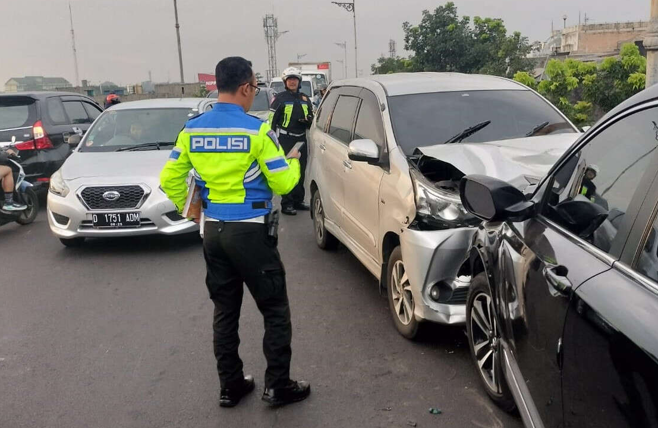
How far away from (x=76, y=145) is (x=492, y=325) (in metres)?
7.17

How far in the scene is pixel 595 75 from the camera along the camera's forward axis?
1163cm

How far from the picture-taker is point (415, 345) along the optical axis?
15.1 ft

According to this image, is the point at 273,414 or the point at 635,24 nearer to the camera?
the point at 273,414

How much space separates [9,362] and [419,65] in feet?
90.4

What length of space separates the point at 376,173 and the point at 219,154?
6.02 ft

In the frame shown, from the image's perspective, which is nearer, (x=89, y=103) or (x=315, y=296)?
(x=315, y=296)

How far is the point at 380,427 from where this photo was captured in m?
3.54

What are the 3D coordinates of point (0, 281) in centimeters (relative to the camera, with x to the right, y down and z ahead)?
(-332, 68, 673)

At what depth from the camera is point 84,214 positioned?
7298 mm

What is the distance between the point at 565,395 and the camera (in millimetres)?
2175

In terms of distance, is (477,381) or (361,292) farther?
(361,292)

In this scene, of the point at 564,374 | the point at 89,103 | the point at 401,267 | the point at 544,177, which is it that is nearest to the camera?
the point at 564,374

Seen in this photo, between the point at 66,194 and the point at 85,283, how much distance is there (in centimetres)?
139

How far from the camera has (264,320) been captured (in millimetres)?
3787

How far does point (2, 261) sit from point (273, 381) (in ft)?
16.7

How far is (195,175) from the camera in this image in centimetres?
363

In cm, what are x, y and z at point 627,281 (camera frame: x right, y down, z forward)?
(89, 20, 196)

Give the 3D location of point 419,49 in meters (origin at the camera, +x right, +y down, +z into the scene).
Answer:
(4.15, -7.53, 30.28)

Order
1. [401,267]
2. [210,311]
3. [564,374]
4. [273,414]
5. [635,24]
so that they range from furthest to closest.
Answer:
[635,24] → [210,311] → [401,267] → [273,414] → [564,374]

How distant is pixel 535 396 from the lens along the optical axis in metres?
2.55

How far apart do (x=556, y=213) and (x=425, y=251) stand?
4.72ft

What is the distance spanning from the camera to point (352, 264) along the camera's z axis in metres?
6.81
